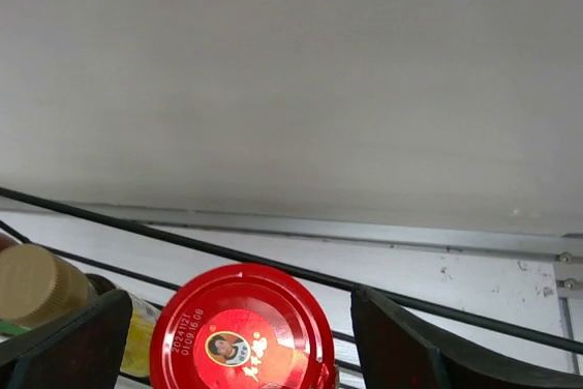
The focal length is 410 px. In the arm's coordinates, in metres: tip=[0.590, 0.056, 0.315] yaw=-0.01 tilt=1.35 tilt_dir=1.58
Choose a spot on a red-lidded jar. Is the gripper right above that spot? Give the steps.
Red-lidded jar: at (244, 370)
Going straight down, the gripper lands at: (240, 298)
Gap right in the image ≈ 0.001 m
Gap up in the image ≈ -0.026 m
Image right, in the arm's axes = (cos(yaw), sin(yaw)) = (cos(-0.01), sin(-0.01)) = (1.000, -0.010)
Image up, in the arm's axes = (-sin(yaw), cos(yaw)) = (0.010, 1.000)
Move = gap right * image right + gap up * image up = 0.001 * (1.000, -0.010) + (-0.026) * (0.010, 1.000) = (0.001, -0.026) m
New position = tip + move = (0.590, 0.056) + (0.001, -0.026) = (0.591, 0.030) m
Length of the move = sqrt(0.001^2 + (-0.026)^2) = 0.026 m
Lined up (within 0.02 m)? 0.026 >= 0.02, so no
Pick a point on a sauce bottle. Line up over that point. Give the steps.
Sauce bottle: at (30, 287)
Going straight down, the gripper lands at: (240, 298)
Gap right in the image ≈ -0.073 m
Gap up in the image ≈ 0.001 m
Image right, in the arm's axes = (cos(yaw), sin(yaw)) = (cos(-0.01), sin(-0.01)) = (1.000, -0.010)
Image up, in the arm's axes = (-sin(yaw), cos(yaw)) = (0.010, 1.000)
Move = gap right * image right + gap up * image up = -0.073 * (1.000, -0.010) + 0.001 * (0.010, 1.000) = (-0.073, 0.002) m
New position = tip + move = (0.590, 0.056) + (-0.073, 0.002) = (0.517, 0.058) m
Length of the move = sqrt((-0.073)^2 + 0.002^2) = 0.073 m
Already lined up (within 0.02 m)? 0.073 >= 0.02, so no
